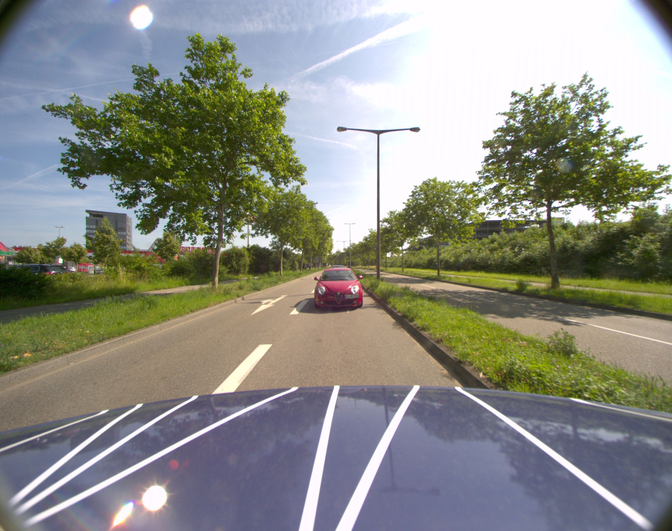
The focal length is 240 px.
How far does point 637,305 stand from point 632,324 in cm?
251

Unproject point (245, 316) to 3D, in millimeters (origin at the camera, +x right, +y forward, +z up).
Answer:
(-3077, 7937, -1642)

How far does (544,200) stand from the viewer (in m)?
12.7

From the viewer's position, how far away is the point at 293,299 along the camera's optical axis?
1173 centimetres

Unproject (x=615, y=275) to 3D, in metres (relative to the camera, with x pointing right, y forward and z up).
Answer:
(22.26, 18.86, -0.56)

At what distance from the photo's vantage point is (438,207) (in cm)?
2678

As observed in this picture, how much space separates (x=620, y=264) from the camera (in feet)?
60.6

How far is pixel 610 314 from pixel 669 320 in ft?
4.76

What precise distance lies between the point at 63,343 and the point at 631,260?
3115cm

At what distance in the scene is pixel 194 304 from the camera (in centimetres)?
839

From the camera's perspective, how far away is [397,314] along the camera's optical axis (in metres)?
6.72

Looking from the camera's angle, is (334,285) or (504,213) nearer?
(334,285)

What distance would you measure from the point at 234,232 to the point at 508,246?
37.3m

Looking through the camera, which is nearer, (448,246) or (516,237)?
(516,237)

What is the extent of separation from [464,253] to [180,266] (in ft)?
154

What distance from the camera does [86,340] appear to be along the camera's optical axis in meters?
4.96

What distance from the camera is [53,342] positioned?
4.71m

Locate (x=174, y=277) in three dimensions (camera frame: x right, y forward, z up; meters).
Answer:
(-13.86, 20.08, -0.81)

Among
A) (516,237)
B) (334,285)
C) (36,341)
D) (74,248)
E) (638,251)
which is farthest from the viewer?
(74,248)

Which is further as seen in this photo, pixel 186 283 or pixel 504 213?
pixel 186 283

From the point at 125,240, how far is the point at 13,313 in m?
16.3

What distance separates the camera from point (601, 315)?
26.4 ft

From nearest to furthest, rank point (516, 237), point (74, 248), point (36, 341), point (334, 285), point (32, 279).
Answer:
point (36, 341)
point (334, 285)
point (32, 279)
point (516, 237)
point (74, 248)
